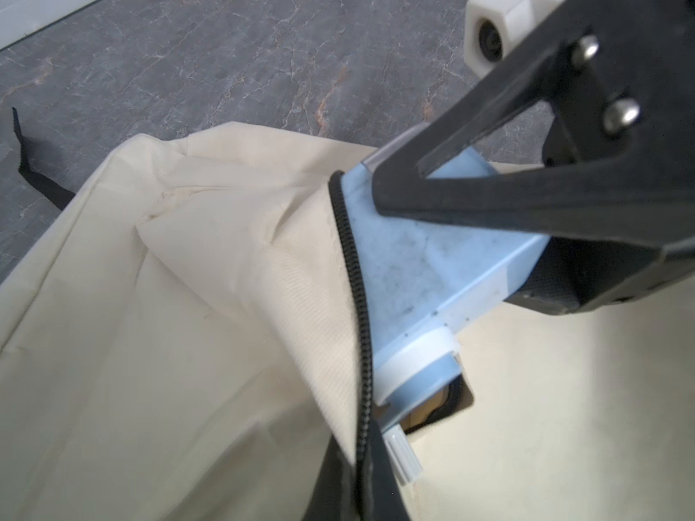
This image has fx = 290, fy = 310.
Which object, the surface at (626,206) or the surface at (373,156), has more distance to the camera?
That's the surface at (373,156).
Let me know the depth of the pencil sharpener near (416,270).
I'd estimate 0.090 meters.
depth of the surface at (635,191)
0.059 meters or so.
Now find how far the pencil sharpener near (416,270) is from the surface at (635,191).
About 0.052 meters.
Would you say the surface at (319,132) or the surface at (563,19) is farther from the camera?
The more distant is the surface at (319,132).
